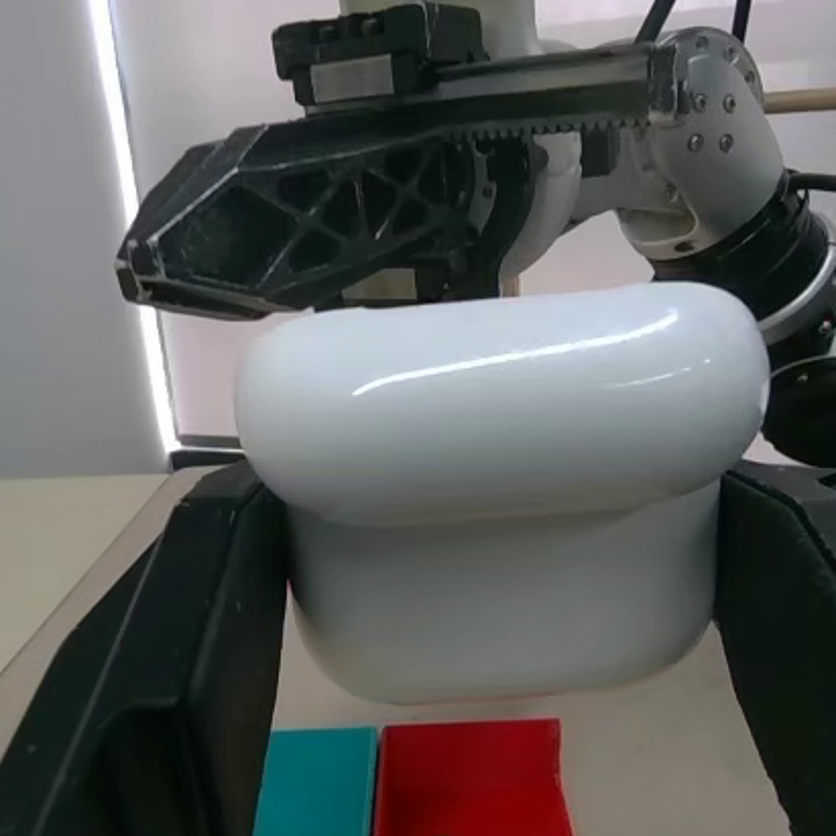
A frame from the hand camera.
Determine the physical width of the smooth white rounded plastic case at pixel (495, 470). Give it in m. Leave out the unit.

0.046

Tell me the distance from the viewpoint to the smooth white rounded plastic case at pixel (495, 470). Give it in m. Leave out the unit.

0.077

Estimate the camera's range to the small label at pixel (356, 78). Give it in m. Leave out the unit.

0.138

